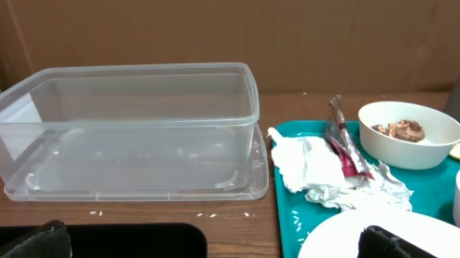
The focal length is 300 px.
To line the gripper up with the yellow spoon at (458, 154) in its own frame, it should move 31.2cm to the right and 12.4cm down.
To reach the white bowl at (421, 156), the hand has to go right.
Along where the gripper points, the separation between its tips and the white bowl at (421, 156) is 23.5cm.
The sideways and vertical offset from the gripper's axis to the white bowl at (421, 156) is 24.3cm to the right and 11.1cm down.
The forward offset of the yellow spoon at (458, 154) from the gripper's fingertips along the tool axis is 26.3cm.
